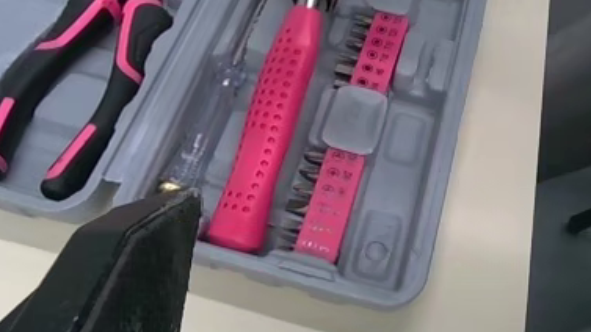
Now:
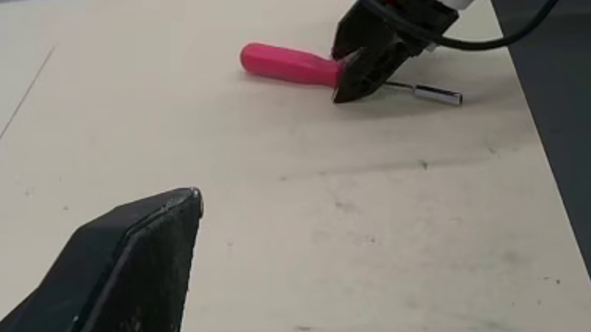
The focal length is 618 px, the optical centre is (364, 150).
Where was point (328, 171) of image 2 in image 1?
out of view
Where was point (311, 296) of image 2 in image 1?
out of view
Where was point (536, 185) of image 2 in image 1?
out of view
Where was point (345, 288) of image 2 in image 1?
out of view
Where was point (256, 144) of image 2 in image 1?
out of view
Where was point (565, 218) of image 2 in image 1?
out of view
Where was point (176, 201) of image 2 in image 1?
on the gripper
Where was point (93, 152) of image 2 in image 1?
out of view
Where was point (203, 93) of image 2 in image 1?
out of view
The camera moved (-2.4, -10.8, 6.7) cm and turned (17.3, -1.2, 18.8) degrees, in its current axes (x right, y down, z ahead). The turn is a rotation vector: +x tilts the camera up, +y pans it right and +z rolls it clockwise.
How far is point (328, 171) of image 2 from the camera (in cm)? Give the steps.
In image 1: out of view, so can't triangulate
Depth by eye ≈ 38.4 cm
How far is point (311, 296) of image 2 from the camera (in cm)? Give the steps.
In image 1: out of view, so can't triangulate
Depth by eye ≈ 31.8 cm
